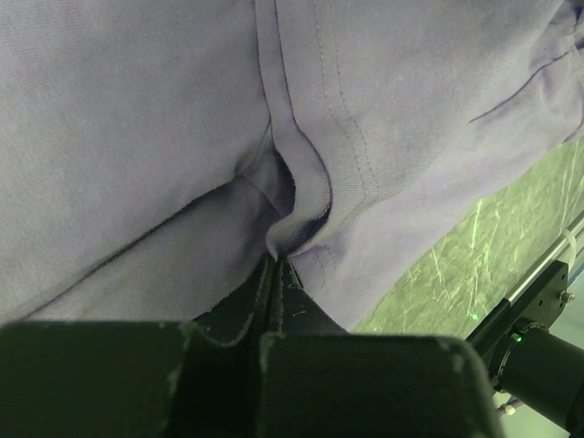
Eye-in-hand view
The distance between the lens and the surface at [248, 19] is 120 millimetres.
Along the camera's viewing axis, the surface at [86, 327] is 34 millimetres out.
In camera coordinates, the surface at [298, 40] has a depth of 125 millimetres.
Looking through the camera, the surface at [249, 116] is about 127 millimetres away.
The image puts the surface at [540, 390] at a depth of 275 millimetres.
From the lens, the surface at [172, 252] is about 128 millimetres away.
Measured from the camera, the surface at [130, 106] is 108 millimetres away.
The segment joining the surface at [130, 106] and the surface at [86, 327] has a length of 91 millimetres.
